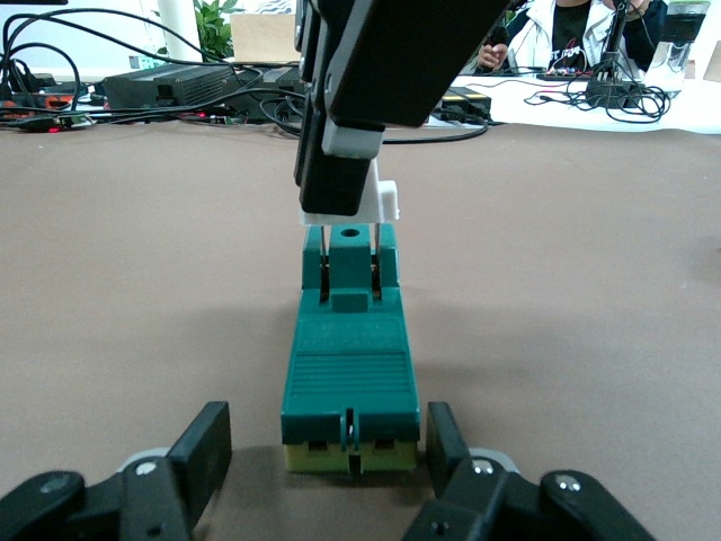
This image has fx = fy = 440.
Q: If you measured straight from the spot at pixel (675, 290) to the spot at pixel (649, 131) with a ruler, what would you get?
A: Around 46.1cm.
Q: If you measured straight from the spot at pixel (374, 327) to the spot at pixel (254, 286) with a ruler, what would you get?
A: Around 10.7cm.
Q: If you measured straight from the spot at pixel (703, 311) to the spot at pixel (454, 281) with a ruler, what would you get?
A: Around 13.0cm.
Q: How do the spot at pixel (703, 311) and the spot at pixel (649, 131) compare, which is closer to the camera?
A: The spot at pixel (703, 311).
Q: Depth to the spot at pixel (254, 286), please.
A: Around 24.8cm.
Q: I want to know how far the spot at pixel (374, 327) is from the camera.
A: Around 16.5cm.
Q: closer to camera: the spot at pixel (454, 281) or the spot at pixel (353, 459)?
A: The spot at pixel (353, 459).
